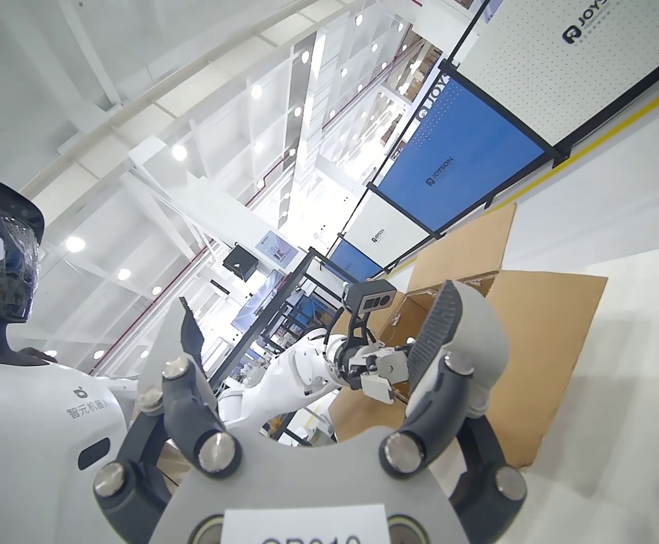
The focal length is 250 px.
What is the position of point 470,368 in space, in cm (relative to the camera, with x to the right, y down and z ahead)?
(4.4, 3.0, 7.2)

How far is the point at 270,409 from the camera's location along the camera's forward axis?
1.631 ft

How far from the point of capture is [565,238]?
1.32 m

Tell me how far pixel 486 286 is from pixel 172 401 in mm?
466

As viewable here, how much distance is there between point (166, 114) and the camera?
292.5 cm

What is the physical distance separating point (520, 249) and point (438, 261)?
154.8 cm

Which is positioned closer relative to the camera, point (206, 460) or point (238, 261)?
point (206, 460)

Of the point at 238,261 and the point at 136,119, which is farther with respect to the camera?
the point at 238,261

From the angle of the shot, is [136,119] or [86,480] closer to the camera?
[86,480]

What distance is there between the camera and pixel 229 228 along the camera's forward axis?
413.5cm

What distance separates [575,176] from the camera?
59.90 inches

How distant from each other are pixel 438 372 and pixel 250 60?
4341 millimetres

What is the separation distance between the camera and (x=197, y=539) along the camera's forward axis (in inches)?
1.78

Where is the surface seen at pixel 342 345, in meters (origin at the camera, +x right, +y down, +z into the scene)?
(0.028, 0.116, 0.371)

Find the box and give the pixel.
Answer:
[541,335]

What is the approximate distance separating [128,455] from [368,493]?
6.5 centimetres

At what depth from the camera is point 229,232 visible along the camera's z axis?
162.53 inches

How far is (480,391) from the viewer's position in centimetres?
7.7
